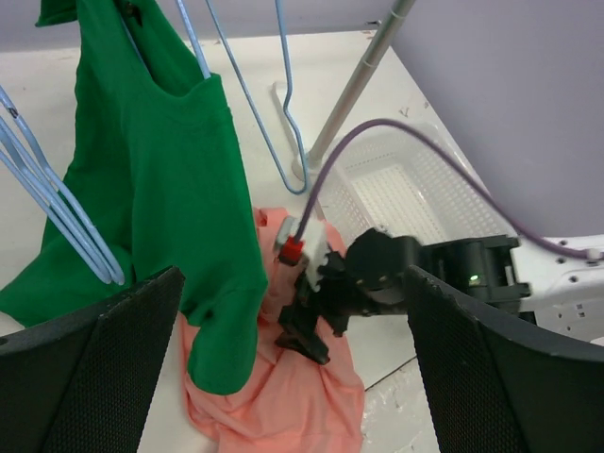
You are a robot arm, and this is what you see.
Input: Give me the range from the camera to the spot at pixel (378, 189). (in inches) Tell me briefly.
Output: The spot at pixel (378, 189) lies at roughly 27.9 in from the camera.
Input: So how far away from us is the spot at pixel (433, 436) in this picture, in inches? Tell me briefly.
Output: The z-distance from the camera to the spot at pixel (433, 436) is 21.4 in.
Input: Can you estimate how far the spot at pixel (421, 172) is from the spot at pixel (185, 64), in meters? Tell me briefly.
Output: distance from the spot at pixel (185, 64) to the spot at pixel (421, 172) is roughly 0.584 m
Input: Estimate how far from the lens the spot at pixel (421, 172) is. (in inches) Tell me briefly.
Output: The distance between the lens and the spot at pixel (421, 172) is 28.7 in.
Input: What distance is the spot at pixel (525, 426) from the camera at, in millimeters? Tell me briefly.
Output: The depth of the spot at pixel (525, 426) is 72 mm.
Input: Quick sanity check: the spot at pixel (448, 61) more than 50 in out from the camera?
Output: Nope
